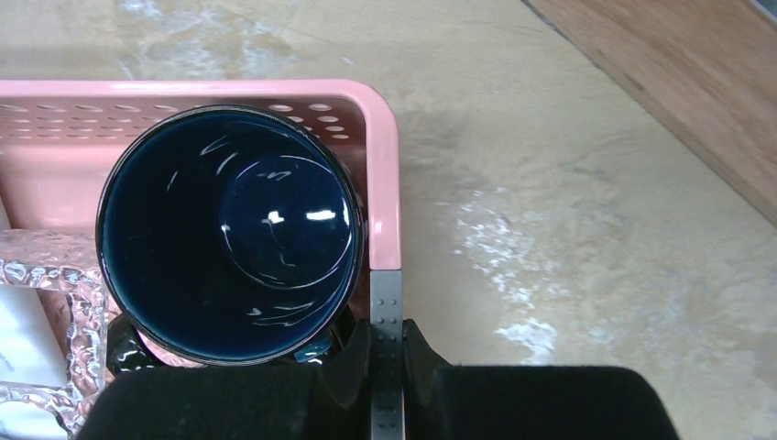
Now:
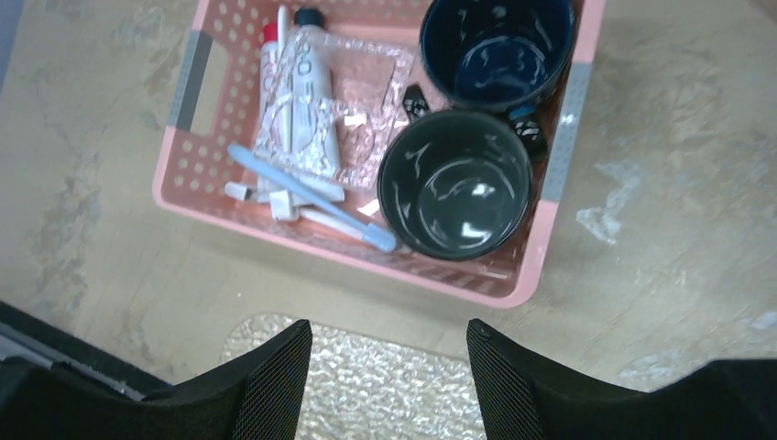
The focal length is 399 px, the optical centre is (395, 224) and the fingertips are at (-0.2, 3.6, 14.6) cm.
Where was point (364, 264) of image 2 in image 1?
out of view
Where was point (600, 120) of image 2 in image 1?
[491, 271]
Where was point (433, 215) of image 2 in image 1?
out of view
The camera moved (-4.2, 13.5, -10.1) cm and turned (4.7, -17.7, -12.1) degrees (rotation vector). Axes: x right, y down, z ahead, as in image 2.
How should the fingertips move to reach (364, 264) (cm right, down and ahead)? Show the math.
In image 1: out of view, so can't triangulate
Depth ≈ 25.2 cm
Right of the camera = (x - centre x) × depth / focal length = (364 - 395) × 25.2 / 399 = -2.0 cm
Down from the camera = (y - centre y) × depth / focal length = (264 - 224) × 25.2 / 399 = 2.5 cm
Offset = (right, down, depth) - fingertips = (-2.0, 2.5, 25.2) - (-0.2, 3.6, 14.6) = (-1.8, -1.1, 10.6) cm
Is that point where the fingertips would close? no
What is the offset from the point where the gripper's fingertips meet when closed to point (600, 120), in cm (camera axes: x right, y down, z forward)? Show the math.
In image 1: (491, 271)
Lens distortion: small
Corrected for the turn = (491, 271) rotated by (-4.7, 17.7, 12.1) degrees = (620, 350)
Shift in y = 350 - 120 = 230 px
Pixels from centre = 350 - 224 = 126 px
Depth = (focal length × move down - pixels from centre × move ahead) / shift = (399 × 13.5 - 126 × (-10.1)) / 230 = (5386.5 - (-1272.6)) / 230 = 6659.1 / 230 = 29.0 cm
Right of the camera ≈ 15.1 cm
Down from the camera ≈ -7.7 cm
Offset = (right, down, depth) - fingertips = (15.1, -7.7, 29.0) - (-0.2, 3.6, 14.6) = (15.3, -11.3, 14.4) cm
Is that point where the fingertips would close? no
